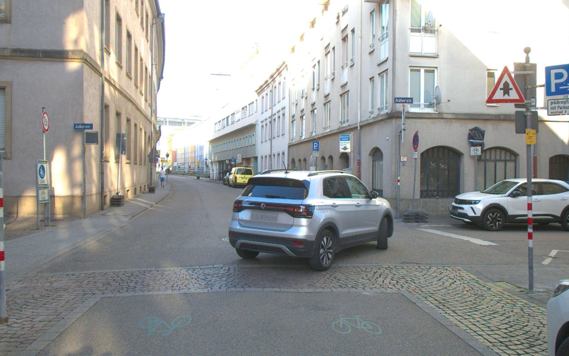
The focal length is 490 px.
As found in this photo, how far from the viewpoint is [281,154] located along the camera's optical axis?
42.1 meters

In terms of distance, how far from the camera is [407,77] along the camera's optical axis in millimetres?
17904

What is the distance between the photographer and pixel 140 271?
804 cm

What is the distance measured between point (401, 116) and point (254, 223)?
1114 centimetres

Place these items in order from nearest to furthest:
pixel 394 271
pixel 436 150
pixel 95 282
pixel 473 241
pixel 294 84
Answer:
1. pixel 95 282
2. pixel 394 271
3. pixel 473 241
4. pixel 436 150
5. pixel 294 84

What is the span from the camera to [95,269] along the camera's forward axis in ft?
27.3

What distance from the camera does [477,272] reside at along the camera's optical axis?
8.33 m

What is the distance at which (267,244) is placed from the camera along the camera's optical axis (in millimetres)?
7856

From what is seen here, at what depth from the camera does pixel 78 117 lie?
53.9 ft

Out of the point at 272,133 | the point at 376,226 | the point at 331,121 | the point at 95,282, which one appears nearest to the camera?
the point at 95,282

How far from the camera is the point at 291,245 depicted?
25.2 feet

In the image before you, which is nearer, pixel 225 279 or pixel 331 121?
pixel 225 279

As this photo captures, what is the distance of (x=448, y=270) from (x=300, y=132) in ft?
89.0

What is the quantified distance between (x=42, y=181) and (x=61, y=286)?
7646 millimetres

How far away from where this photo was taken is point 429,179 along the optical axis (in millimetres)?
22371

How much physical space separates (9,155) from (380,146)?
1307cm

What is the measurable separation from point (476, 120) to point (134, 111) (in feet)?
58.8

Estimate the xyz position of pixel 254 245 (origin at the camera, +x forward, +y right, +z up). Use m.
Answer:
(8.12, -0.50, -1.05)

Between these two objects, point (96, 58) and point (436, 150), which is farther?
point (436, 150)

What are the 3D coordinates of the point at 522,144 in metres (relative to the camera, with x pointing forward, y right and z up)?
(18.48, 8.98, 1.19)

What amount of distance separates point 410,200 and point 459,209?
8.18ft

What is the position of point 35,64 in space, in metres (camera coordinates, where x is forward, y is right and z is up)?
(16.25, -8.15, 3.53)

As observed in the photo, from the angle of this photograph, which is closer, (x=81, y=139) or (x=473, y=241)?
(x=473, y=241)
